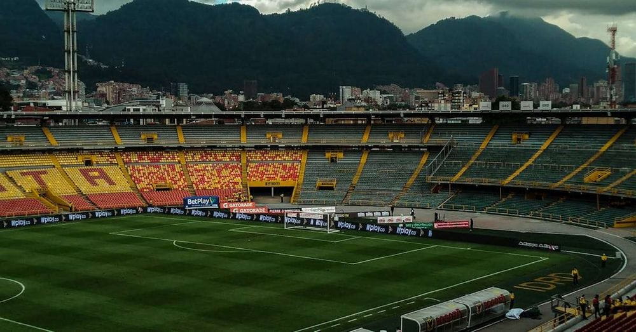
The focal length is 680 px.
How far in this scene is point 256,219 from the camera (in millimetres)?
65875

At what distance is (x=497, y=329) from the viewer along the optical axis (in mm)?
30031

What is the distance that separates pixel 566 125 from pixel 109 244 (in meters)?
52.9

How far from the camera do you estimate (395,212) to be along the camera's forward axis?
7162 cm

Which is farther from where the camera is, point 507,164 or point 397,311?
point 507,164

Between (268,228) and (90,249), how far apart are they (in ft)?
54.6

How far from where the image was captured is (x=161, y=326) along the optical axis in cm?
3003

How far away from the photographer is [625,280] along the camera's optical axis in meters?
38.2

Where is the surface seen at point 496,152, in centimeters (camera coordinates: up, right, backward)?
(154, 2062, -7906)

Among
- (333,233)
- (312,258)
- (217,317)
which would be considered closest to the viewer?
(217,317)

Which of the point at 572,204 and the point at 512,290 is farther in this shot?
the point at 572,204

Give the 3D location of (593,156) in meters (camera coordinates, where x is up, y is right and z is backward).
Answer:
(0.99, 28.61, -71.12)

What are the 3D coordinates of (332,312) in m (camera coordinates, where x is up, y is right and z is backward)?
(-6.99, 0.71, -32.53)

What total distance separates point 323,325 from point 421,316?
5.21 meters

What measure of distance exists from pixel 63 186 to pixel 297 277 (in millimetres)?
44714

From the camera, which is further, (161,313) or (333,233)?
(333,233)

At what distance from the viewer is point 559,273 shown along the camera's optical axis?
41125mm

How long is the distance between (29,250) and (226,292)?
20.7 metres

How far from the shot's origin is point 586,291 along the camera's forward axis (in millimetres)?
36688

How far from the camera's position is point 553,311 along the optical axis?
31.4 metres

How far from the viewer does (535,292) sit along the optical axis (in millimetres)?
36375

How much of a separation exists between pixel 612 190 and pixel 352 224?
24.2m

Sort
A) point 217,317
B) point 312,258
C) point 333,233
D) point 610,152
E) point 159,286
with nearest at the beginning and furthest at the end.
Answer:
1. point 217,317
2. point 159,286
3. point 312,258
4. point 333,233
5. point 610,152
